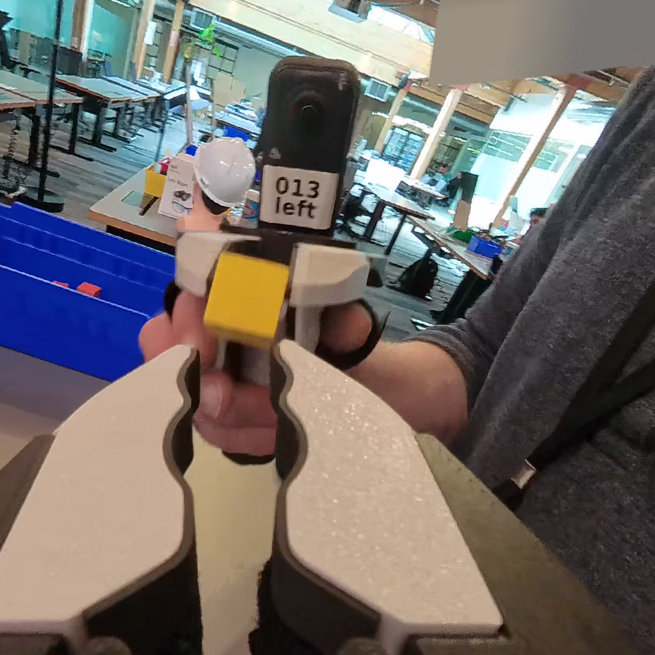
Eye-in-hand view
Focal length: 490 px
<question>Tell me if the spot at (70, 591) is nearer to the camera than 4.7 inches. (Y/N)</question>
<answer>Y</answer>
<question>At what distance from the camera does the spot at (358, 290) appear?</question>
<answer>7.2 inches</answer>
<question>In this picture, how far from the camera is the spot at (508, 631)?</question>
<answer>2.5 inches</answer>
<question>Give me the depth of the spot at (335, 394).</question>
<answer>4.1 inches</answer>
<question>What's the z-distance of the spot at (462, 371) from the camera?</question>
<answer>16.7 inches</answer>
